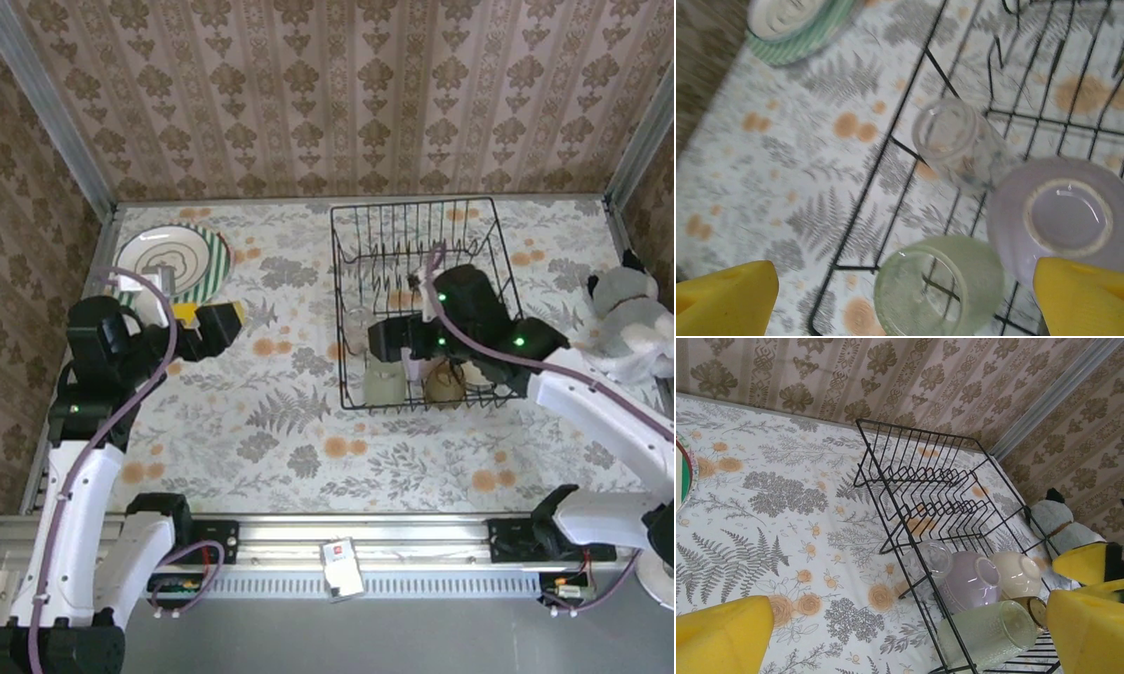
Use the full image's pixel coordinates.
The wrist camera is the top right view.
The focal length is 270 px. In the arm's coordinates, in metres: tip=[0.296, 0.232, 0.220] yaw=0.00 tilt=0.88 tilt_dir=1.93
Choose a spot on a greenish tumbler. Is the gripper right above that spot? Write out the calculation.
Greenish tumbler: at (938, 290)
Spot straight below the gripper: (952, 271)
Offset right in the image ≈ -0.049 m
Offset up in the image ≈ -0.017 m
Image right, in the arm's axes = (cos(yaw), sin(yaw)) = (cos(0.00), sin(0.00)) = (1.000, 0.000)
Image up, in the arm's axes = (-sin(yaw), cos(yaw)) = (0.000, 1.000)
Move = offset right * image right + offset up * image up = -0.049 * (1.000, 0.000) + (-0.017) * (0.000, 1.000) = (-0.049, -0.017) m
New position = tip + move = (0.296, 0.232) + (-0.049, -0.017) = (0.247, 0.215) m
Distance to move = sqrt((-0.049)^2 + (-0.017)^2) = 0.052 m
Lined up (within 0.02 m)? 0.052 >= 0.02, so no
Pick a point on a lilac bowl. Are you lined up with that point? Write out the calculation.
Lilac bowl: at (1064, 217)
Spot straight below the gripper: (952, 271)
Offset right in the image ≈ 0.066 m
Offset up in the image ≈ 0.032 m
Image right, in the arm's axes = (cos(yaw), sin(yaw)) = (cos(0.00), sin(0.00)) = (1.000, 0.000)
Image up, in the arm's axes = (-sin(yaw), cos(yaw)) = (0.000, 1.000)
Move = offset right * image right + offset up * image up = 0.066 * (1.000, 0.000) + 0.032 * (0.000, 1.000) = (0.066, 0.032) m
New position = tip + move = (0.296, 0.232) + (0.066, 0.032) = (0.362, 0.264) m
Distance to move = sqrt(0.066^2 + 0.032^2) = 0.073 m
Lined up (within 0.02 m)? 0.073 >= 0.02, so no
